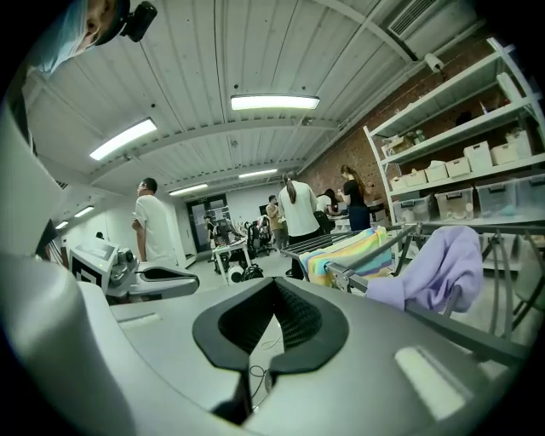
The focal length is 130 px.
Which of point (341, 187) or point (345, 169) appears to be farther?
point (341, 187)

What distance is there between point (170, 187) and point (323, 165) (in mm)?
4696

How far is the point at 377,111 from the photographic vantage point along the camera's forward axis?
4.963 feet

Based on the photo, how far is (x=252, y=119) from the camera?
6.628ft

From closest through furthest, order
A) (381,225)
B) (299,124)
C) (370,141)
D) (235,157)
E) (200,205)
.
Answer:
(370,141), (381,225), (299,124), (235,157), (200,205)

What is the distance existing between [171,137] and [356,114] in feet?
11.266

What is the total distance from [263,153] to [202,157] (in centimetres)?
161.7

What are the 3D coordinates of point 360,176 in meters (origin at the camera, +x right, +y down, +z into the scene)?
(1.792, -0.786, 2.353)

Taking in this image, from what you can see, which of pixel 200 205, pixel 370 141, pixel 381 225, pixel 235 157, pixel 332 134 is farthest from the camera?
pixel 200 205

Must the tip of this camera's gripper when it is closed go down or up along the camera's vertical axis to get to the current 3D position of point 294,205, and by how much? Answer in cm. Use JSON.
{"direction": "up", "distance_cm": 15.1}

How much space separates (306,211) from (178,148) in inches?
108.79

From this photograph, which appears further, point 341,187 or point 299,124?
point 341,187

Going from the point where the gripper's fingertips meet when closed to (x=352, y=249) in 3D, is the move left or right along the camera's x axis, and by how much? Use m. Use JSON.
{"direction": "right", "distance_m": 0.291}

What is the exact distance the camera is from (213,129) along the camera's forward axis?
1.864 m

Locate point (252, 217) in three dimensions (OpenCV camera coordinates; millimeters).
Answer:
(-812, 119, 4638)

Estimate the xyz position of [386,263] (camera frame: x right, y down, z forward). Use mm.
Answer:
(464, 206, 419)

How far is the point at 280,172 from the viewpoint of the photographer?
4.539 m

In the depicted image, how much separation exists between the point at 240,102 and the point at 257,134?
130.5cm

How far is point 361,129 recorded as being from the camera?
6.484ft

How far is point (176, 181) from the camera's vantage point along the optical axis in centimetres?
342.4

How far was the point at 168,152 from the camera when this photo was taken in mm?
2060

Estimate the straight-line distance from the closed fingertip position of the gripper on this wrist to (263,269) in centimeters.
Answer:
289.7

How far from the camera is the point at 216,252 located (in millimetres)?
1985

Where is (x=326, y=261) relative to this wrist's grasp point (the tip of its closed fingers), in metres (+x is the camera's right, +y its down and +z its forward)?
(0.150, 0.076, 0.224)

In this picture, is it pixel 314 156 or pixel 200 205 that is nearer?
pixel 314 156

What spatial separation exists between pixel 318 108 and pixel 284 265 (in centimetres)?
332.1

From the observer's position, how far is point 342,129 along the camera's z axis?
2306 millimetres
